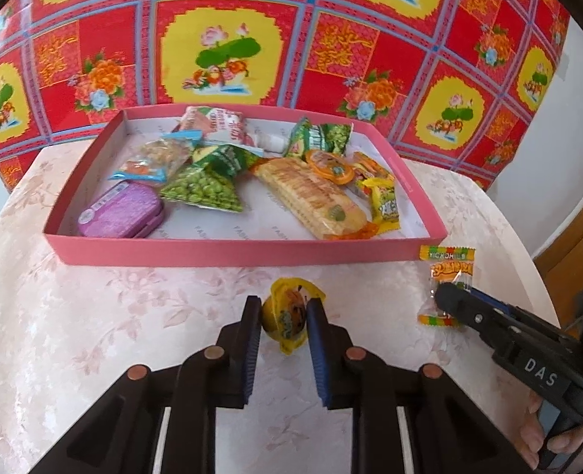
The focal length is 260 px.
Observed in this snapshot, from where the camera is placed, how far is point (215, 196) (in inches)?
6.19

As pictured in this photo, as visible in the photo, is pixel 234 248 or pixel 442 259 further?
pixel 442 259

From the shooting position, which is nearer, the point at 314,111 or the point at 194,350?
the point at 194,350

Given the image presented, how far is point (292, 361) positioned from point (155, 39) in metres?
0.280

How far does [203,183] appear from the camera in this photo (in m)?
0.152

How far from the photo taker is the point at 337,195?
0.591ft

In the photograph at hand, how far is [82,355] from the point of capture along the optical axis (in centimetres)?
9.2

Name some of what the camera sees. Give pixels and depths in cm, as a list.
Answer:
- shallow pink box (230, 252): 13.5 cm
- pale floral table (85, 329): 10.2 cm
- orange jelly cup (329, 163): 19.7 cm
- long cracker pack (312, 201): 17.1 cm
- purple tin (122, 211): 13.6 cm
- yellow jelly cup (287, 318): 10.9 cm

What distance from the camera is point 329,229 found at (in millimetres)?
162

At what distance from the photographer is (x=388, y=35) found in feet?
0.603

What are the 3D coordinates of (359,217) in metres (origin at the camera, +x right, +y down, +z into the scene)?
(0.048, -0.014, 0.174)

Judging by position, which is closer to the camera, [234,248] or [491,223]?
[234,248]

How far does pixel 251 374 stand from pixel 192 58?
0.829 ft

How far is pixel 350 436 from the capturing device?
0.101 m

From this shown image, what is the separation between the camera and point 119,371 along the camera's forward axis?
96mm

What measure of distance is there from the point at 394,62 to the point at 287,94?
0.414 feet

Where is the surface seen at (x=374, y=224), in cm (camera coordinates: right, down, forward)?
(6.3, -1.0, 18.6)

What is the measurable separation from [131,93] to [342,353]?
282mm
